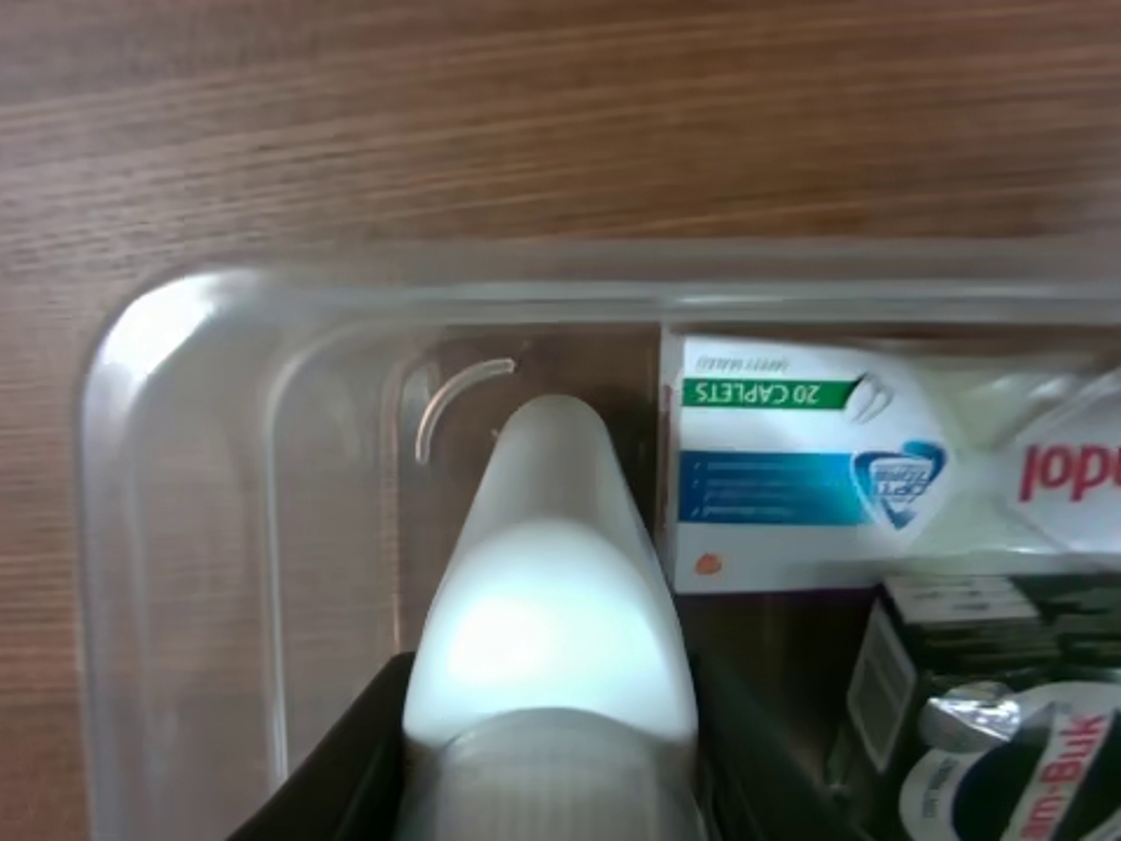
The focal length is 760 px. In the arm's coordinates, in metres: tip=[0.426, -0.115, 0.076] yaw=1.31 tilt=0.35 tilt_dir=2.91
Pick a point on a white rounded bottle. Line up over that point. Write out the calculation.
White rounded bottle: pixel (556, 594)
Spot straight below the gripper: (550, 691)
Gap right in the image ≈ 0.000 m
Gap up in the image ≈ 0.018 m
Image right, in the arm's axes = (cos(yaw), sin(yaw)) = (cos(1.31), sin(1.31)) = (0.258, 0.966)
Image up, in the arm's axes = (-sin(yaw), cos(yaw)) = (-0.966, 0.258)
Move = gap right · image right + gap up · image up = 0.000 · (0.258, 0.966) + 0.018 · (-0.966, 0.258) = (-0.017, 0.005) m
Goal = tip + move = (0.426, -0.115) + (-0.017, 0.005) = (0.409, -0.110) m
Length of the move = √((-0.017)² + 0.005²) = 0.018 m
Already lined up (within 0.02 m)? 0.018 < 0.02, so yes
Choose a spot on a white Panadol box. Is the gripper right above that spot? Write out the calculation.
White Panadol box: pixel (932, 445)
Spot straight below the gripper: (550, 691)
Gap right in the image ≈ 0.073 m
Gap up in the image ≈ 0.026 m
Image right, in the arm's axes = (cos(yaw), sin(yaw)) = (cos(1.31), sin(1.31)) = (0.258, 0.966)
Image up, in the arm's axes = (-sin(yaw), cos(yaw)) = (-0.966, 0.258)
Move = gap right · image right + gap up · image up = 0.073 · (0.258, 0.966) + 0.026 · (-0.966, 0.258) = (-0.006, 0.077) m
Goal = tip + move = (0.426, -0.115) + (-0.006, 0.077) = (0.420, -0.038) m
Length of the move = √((-0.006)² + 0.077²) = 0.077 m
Lined up (within 0.02 m)? 0.077 ≥ 0.02, so no
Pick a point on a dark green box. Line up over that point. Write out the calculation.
Dark green box: pixel (1026, 643)
Spot straight below the gripper: (550, 691)
Gap right in the image ≈ 0.086 m
Gap up in the image ≈ -0.009 m (as if seen from straight overhead; perspective puts the point's pixel above the landing spot)
Image right, in the arm's axes = (cos(yaw), sin(yaw)) = (cos(1.31), sin(1.31)) = (0.258, 0.966)
Image up, in the arm's axes = (-sin(yaw), cos(yaw)) = (-0.966, 0.258)
Move = gap right · image right + gap up · image up = 0.086 · (0.258, 0.966) + (-0.009) · (-0.966, 0.258) = (0.031, 0.081) m
Goal = tip + move = (0.426, -0.115) + (0.031, 0.081) = (0.457, -0.034) m
Length of the move = √(0.031² + 0.081²) = 0.087 m
Already lined up (within 0.02 m)? 0.087 ≥ 0.02, so no
